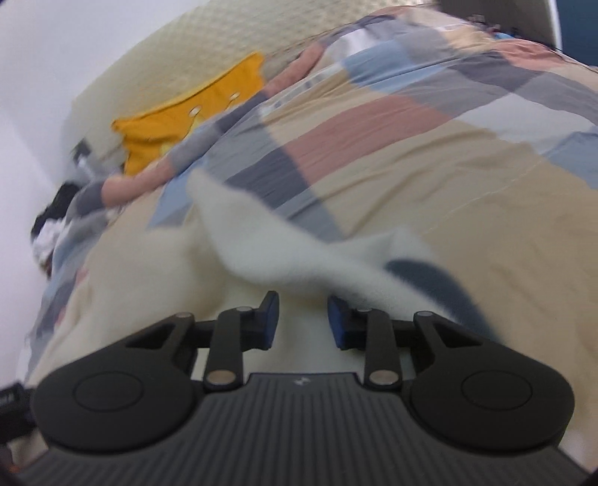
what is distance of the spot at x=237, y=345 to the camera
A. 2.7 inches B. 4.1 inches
A. 2.7 inches
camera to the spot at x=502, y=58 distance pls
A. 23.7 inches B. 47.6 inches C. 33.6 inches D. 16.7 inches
D. 16.7 inches
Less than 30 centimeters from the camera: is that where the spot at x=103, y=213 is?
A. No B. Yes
A. No
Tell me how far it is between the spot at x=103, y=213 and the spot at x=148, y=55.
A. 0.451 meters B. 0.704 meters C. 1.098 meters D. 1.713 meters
B. 0.704 meters
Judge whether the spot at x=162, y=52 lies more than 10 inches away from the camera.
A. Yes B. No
A. Yes
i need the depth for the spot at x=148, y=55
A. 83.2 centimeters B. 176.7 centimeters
A. 83.2 centimeters
